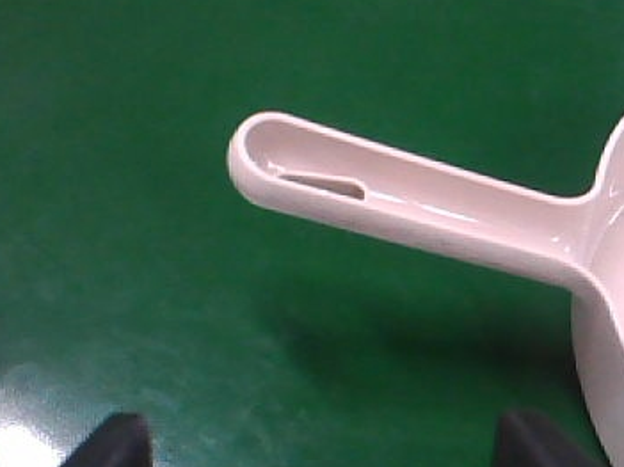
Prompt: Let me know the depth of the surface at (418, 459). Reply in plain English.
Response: Seen from the camera, the surface at (418, 459) lies at a depth of 30.8 centimeters.

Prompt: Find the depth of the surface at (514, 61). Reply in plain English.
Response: Along the camera's viewing axis, the surface at (514, 61) is 43.6 centimeters out.

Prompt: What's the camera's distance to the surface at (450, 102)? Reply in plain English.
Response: From the viewpoint of this photo, the surface at (450, 102) is 41.7 centimeters away.

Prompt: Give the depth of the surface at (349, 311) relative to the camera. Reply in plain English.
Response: The estimated depth of the surface at (349, 311) from the camera is 34.3 centimeters.

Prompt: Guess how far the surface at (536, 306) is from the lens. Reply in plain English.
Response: The camera sees the surface at (536, 306) at a depth of 34.6 centimeters.

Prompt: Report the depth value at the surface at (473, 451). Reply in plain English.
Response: Along the camera's viewing axis, the surface at (473, 451) is 31.1 centimeters out.

